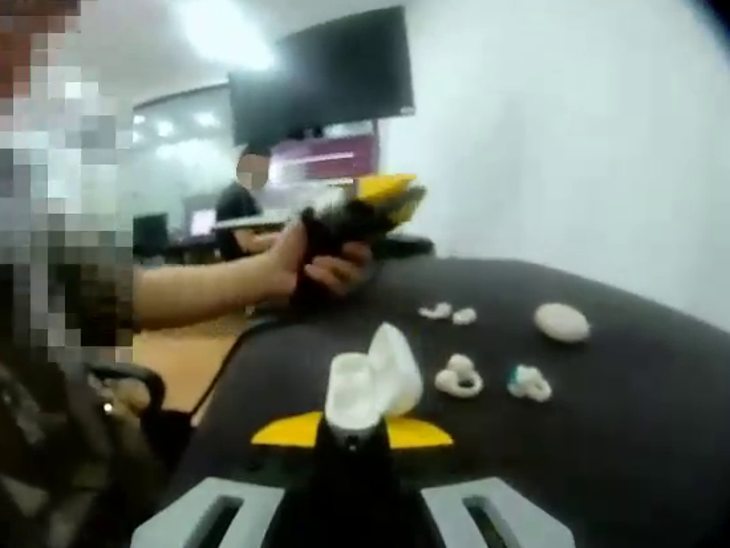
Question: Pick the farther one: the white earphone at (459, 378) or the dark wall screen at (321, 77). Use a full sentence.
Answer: Of the pair the white earphone at (459, 378) and the dark wall screen at (321, 77), the one farther out is the dark wall screen.

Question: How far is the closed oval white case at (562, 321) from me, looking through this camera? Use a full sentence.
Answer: The photo places the closed oval white case at (562, 321) at a depth of 21.0 cm.

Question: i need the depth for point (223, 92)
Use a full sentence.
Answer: In this image, the depth of point (223, 92) is roughly 201.9 cm.

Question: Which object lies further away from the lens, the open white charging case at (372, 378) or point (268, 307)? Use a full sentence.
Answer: Comparing how far the open white charging case at (372, 378) and point (268, 307) are from the camera, the farther is point (268, 307).

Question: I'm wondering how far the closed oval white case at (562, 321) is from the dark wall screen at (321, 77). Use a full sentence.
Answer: The closed oval white case at (562, 321) lies at a distance from the dark wall screen at (321, 77) of about 80.5 cm.

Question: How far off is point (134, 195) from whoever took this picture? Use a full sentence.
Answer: The camera depth at point (134, 195) is 199.4 cm.

